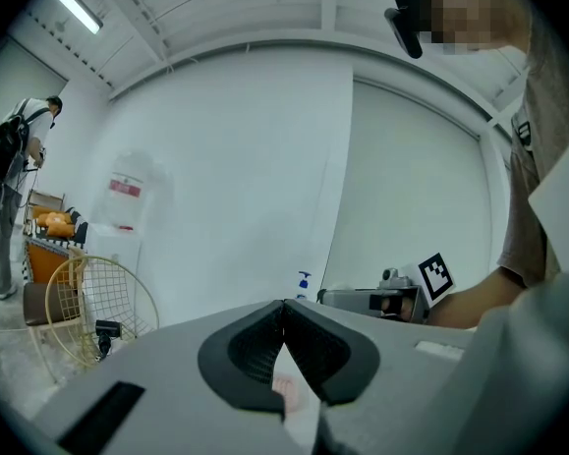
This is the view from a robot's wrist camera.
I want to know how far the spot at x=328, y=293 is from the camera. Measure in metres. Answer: ~0.181 m
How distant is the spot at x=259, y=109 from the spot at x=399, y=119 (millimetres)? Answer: ~1058 mm
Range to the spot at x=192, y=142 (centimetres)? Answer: ~79.3 cm
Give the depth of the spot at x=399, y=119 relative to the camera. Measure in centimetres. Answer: ~81.6 cm
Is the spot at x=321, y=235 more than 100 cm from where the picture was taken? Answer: no
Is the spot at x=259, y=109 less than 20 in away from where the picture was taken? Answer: no
